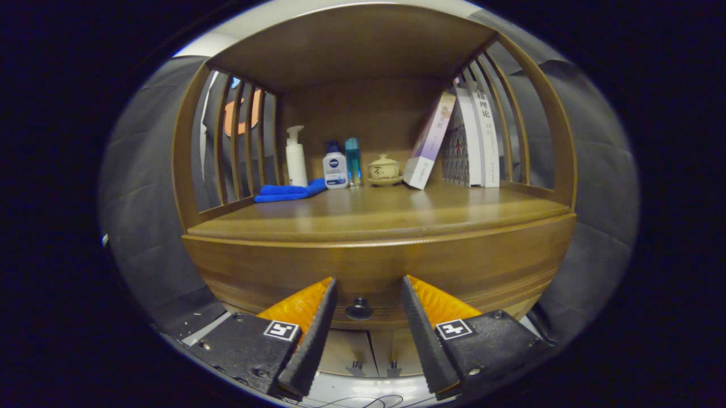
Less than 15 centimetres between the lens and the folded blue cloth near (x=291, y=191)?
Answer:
No
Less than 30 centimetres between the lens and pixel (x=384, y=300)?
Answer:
Yes
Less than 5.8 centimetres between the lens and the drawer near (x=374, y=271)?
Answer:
No
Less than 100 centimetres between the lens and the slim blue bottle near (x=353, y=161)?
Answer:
Yes
